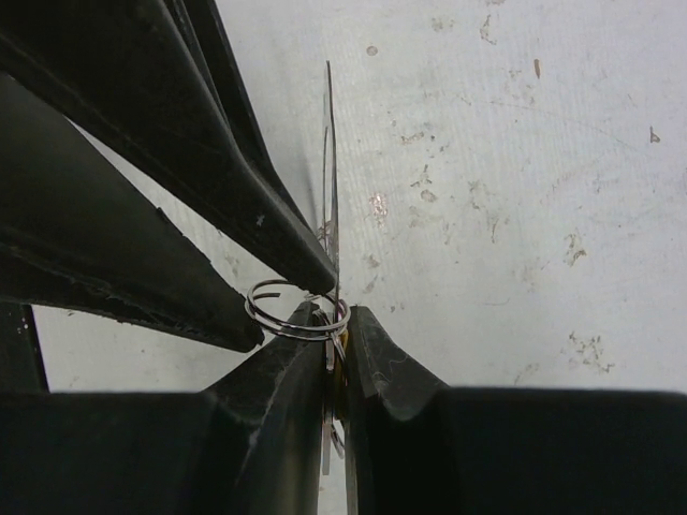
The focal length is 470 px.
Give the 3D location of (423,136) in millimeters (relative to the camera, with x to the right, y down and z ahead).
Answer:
(52, -78, 301)

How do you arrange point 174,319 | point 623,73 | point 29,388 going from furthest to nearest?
point 623,73 → point 29,388 → point 174,319

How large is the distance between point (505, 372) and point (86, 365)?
0.270 metres

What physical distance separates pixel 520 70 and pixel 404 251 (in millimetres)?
142

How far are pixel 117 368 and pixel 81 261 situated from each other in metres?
0.258

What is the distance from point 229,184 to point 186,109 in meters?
0.013

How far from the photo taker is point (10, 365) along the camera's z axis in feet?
0.942

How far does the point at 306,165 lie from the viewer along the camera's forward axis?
0.973 ft

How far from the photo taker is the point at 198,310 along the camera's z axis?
0.085 meters

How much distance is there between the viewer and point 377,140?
0.982 ft

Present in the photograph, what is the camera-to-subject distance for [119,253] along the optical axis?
0.231ft

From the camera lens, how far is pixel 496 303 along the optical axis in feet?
1.008

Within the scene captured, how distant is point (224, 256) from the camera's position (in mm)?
294

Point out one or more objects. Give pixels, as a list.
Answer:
- ring (298, 311)
- thin key (333, 359)

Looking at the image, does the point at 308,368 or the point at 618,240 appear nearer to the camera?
the point at 308,368

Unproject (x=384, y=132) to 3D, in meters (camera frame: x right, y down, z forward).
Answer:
(0.027, -0.080, 0.299)

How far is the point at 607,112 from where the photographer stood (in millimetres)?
309

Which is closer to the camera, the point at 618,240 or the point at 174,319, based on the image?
the point at 174,319
